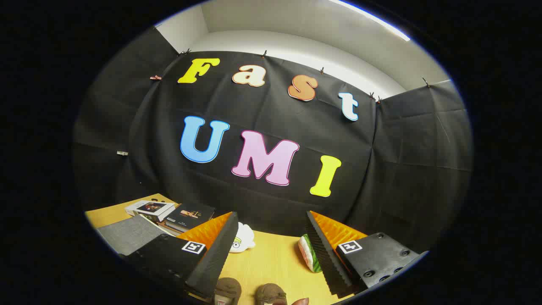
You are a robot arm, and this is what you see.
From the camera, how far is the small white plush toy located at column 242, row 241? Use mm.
approx. 458 millimetres

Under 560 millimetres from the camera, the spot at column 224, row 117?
no

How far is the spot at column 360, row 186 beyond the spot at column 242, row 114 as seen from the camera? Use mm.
approx. 123 millimetres

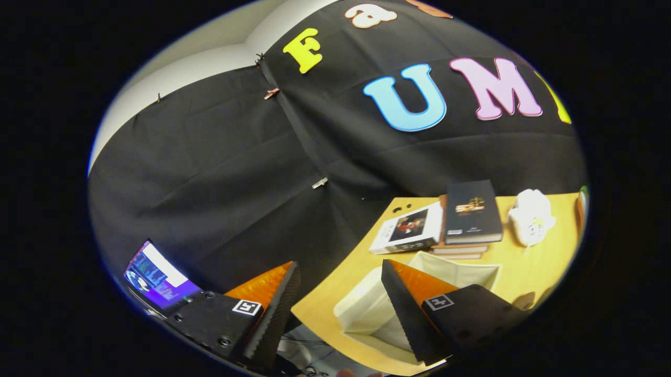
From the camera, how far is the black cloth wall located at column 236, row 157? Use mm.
approx. 723 millimetres

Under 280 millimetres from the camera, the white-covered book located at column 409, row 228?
no

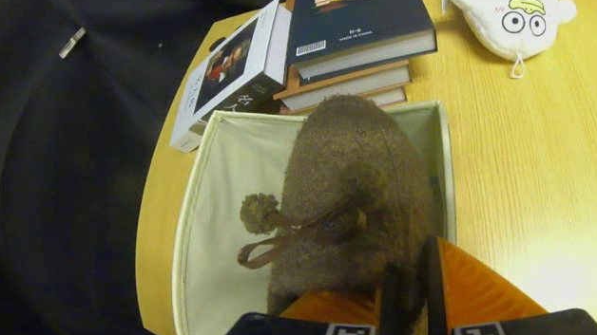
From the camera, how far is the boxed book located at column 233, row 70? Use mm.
approx. 413 millimetres

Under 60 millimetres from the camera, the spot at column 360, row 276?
no

